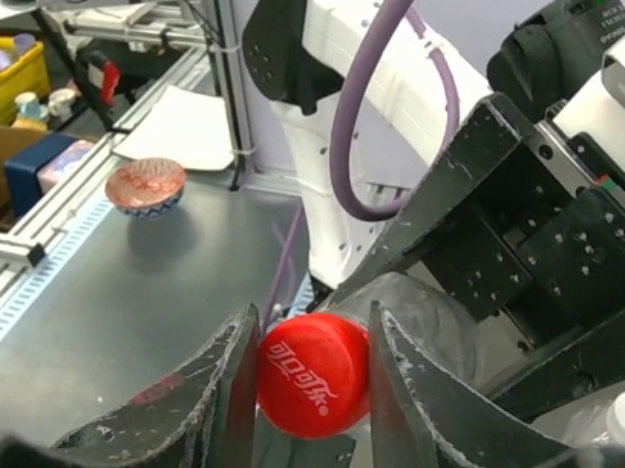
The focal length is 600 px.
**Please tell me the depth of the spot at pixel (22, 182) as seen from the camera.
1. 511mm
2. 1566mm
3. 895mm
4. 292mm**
2.

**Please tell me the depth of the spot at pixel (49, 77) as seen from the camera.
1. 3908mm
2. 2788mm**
2.

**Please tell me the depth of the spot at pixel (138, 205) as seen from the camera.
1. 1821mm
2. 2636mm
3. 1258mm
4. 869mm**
4.

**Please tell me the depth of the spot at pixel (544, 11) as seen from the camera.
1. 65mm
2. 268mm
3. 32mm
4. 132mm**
2.

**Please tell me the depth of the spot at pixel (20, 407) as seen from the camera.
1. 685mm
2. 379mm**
1.

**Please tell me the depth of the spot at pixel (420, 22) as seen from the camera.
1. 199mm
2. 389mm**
2.

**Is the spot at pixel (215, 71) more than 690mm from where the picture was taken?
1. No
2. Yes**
2.

